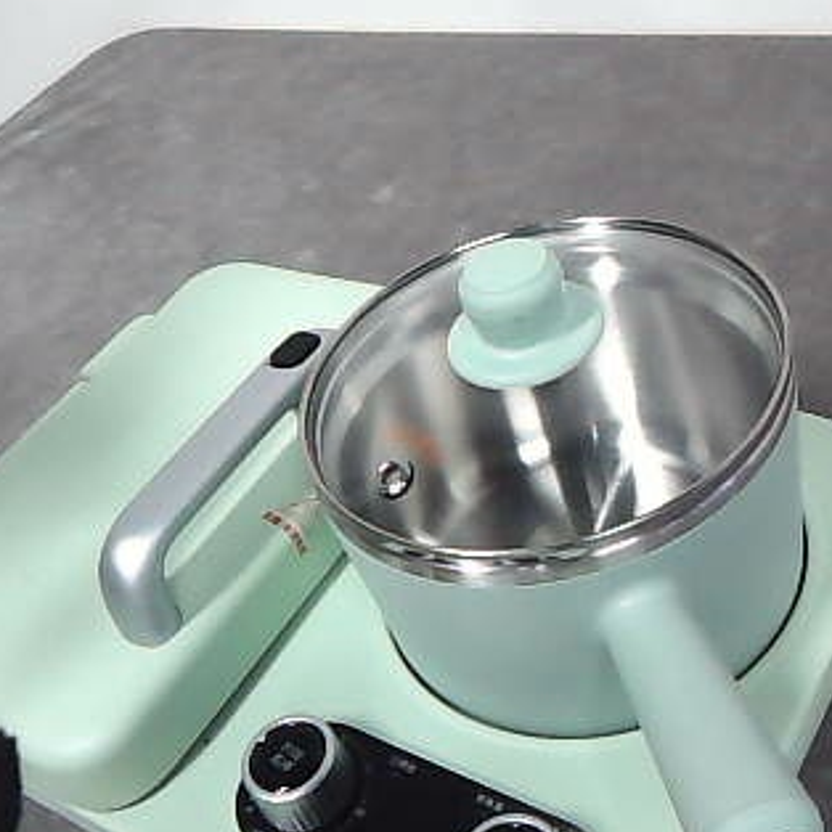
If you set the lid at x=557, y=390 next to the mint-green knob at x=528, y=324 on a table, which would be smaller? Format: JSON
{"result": "mint-green knob"}
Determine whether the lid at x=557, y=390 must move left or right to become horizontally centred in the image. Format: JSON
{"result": "left"}
